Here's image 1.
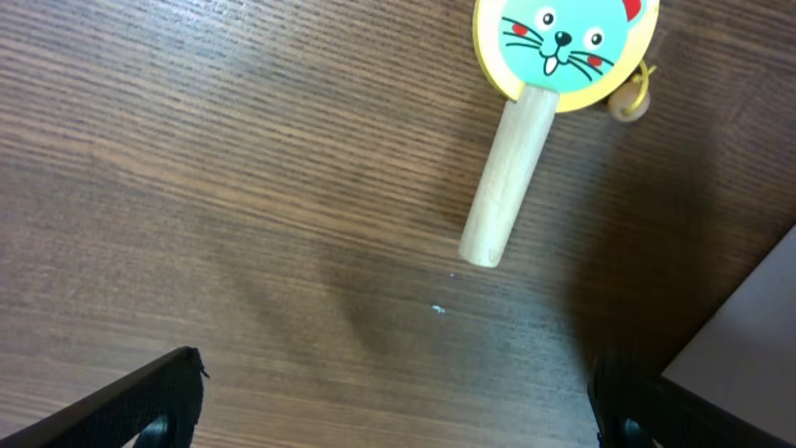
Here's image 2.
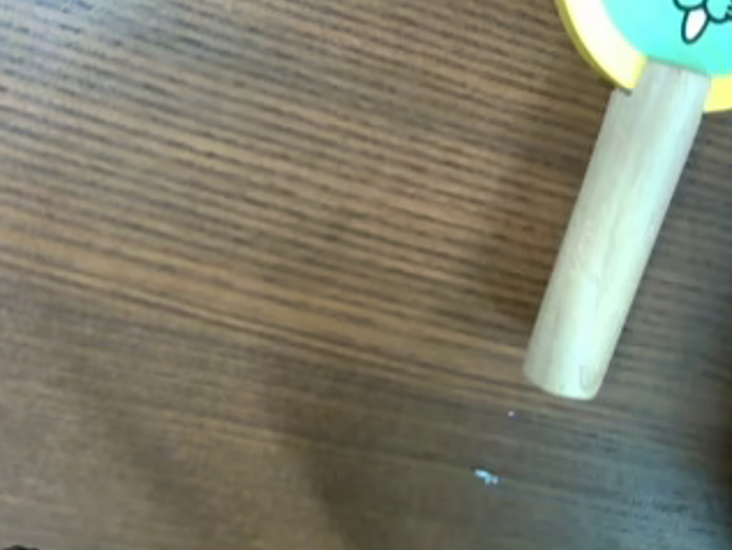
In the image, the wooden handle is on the right.
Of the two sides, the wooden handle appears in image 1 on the right.
